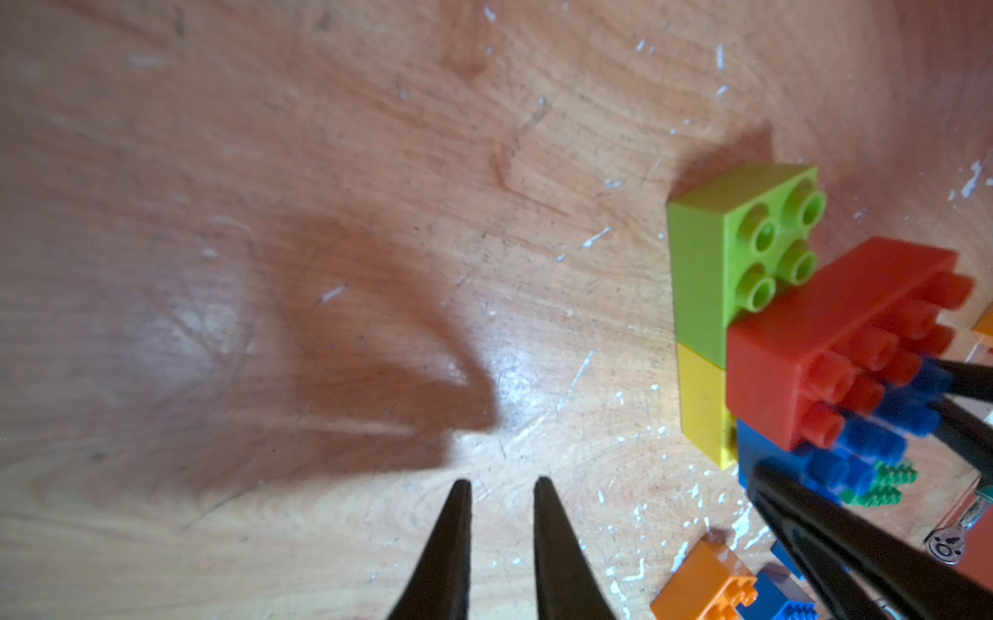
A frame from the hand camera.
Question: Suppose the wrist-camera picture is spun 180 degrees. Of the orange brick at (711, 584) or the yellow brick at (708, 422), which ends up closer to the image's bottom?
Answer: the yellow brick

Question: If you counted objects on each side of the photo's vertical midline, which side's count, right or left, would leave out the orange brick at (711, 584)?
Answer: left

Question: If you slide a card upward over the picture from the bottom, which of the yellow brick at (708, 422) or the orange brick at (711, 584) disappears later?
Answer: the yellow brick

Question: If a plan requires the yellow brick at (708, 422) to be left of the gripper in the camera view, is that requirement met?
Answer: no

